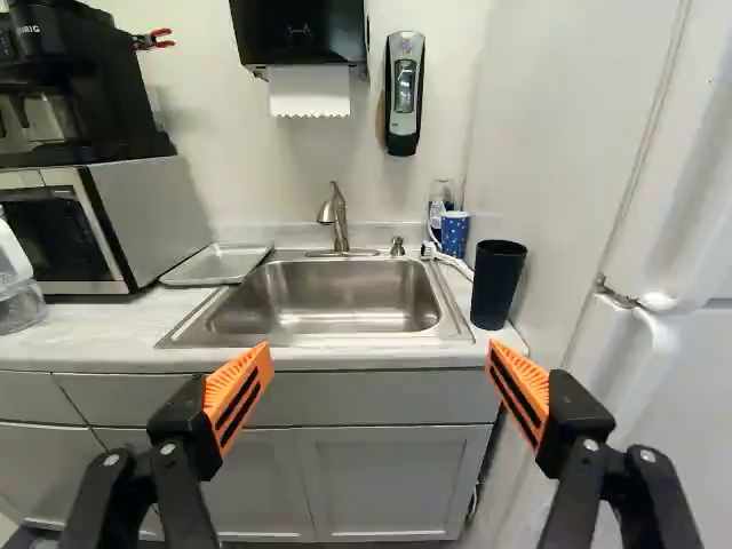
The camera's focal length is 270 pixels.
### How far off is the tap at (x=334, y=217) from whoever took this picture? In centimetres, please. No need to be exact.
It's about 69 cm away.

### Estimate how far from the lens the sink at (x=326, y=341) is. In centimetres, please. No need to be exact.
53 cm or so.

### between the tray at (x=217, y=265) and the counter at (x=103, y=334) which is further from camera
The tray is the more distant one.

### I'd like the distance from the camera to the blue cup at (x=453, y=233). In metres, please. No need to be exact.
It's 0.83 m away.

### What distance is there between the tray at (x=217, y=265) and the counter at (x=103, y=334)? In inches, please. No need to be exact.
My estimate is 13 in.

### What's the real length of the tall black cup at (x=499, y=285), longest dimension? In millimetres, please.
I'd put the tall black cup at (x=499, y=285) at 178 mm.

